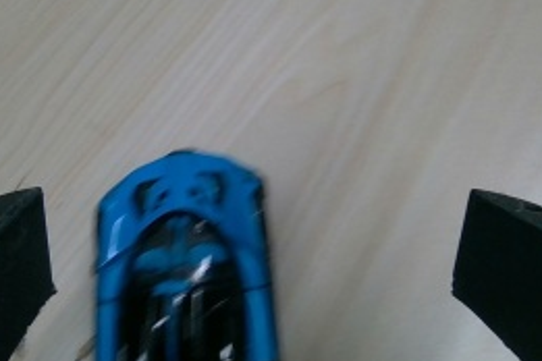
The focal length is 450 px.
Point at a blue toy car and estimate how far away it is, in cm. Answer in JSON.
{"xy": [185, 337], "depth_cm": 14.6}
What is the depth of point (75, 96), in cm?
24.0
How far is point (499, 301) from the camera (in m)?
0.083
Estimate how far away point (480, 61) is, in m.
0.200
